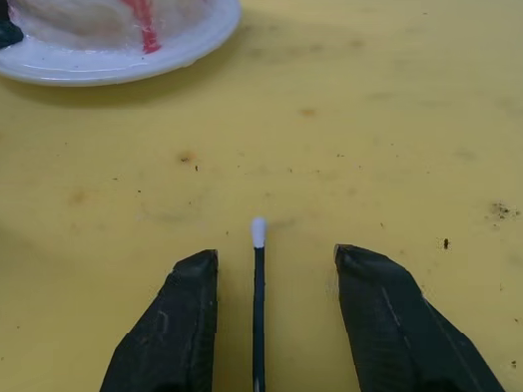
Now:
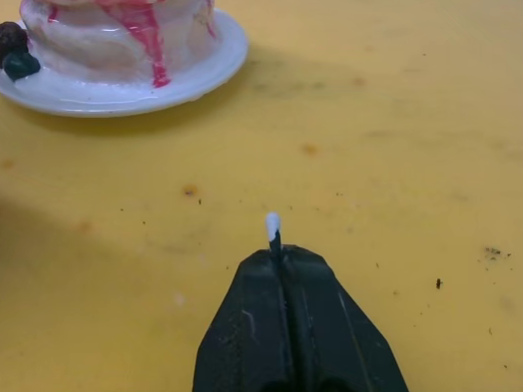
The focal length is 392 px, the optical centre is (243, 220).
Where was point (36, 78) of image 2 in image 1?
[19, 47]
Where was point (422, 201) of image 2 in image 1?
[426, 161]
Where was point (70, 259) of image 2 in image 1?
[64, 230]
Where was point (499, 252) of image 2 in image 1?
[507, 211]
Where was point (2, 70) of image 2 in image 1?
out of view
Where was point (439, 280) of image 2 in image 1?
[447, 240]
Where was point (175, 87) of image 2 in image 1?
[166, 52]
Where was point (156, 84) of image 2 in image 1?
[146, 50]
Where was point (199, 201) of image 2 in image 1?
[195, 168]
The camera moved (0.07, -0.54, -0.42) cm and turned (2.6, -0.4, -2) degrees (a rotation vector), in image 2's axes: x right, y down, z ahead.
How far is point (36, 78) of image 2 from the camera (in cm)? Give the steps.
In image 1: (19, 47)
Lens distortion: small
Corrected for the turn = (19, 47) rotated by (-2.6, 0.4, 2) degrees = (33, 61)
Shift in y = 61 − 78 = -17 px
Pixels from centre = 61 − 220 = -159 px
Depth = (focal length × move down − pixels from centre × move ahead) / shift = (392 × (-0.54) − (-159) × (-0.42)) / (-17) = (-211.68 − 66.78) / (-17) = -278.46 / (-17) = 16.4 cm
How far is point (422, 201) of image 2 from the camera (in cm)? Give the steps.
In image 1: (426, 161)
Lens distortion: small
Corrected for the turn = (426, 161) rotated by (-2.6, 0.4, 2) degrees = (430, 185)
Shift in y = 185 − 201 = -16 px
Pixels from centre = 185 − 220 = -35 px
Depth = (focal length × move down − pixels from centre × move ahead) / shift = (392 × (-0.54) − (-35) × (-0.42)) / (-16) = (-211.68 − 14.7) / (-16) = -226.38 / (-16) = 14.1 cm
